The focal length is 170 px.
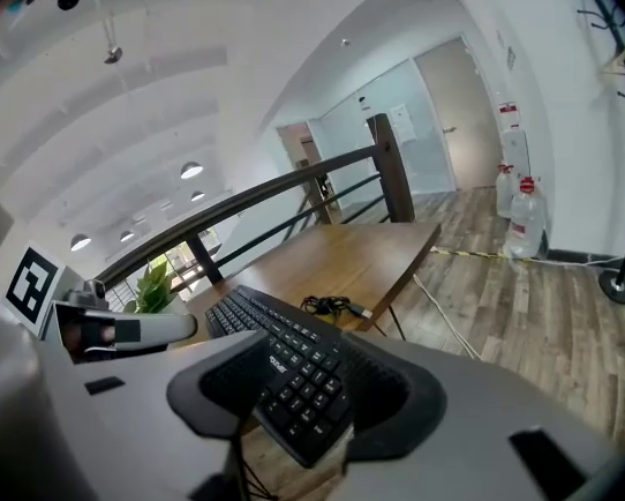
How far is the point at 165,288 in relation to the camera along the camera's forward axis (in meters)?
0.35

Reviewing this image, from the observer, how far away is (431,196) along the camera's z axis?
263.0 centimetres

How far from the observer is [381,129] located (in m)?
1.27

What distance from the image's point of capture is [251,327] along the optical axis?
28.6cm

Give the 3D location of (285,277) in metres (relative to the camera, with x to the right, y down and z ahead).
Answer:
(-0.074, 0.075, 0.471)

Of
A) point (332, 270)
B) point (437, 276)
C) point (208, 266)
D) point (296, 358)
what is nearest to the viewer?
point (296, 358)

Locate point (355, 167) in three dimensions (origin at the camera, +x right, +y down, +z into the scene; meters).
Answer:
(0.949, -1.774, 3.536)

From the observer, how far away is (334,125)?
3500 mm

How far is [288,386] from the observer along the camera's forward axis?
0.17 metres

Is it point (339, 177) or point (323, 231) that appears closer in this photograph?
point (323, 231)

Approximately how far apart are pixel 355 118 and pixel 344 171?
1.18 meters

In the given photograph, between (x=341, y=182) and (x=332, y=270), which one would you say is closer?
(x=332, y=270)

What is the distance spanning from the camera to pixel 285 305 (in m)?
0.30

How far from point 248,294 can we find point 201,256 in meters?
0.43

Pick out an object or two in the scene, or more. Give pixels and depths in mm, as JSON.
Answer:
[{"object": "keyboard", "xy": [299, 383], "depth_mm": 163}]

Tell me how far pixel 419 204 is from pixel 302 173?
2431 millimetres

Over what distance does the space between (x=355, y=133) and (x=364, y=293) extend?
4.02 meters

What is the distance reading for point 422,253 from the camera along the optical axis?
0.34 metres
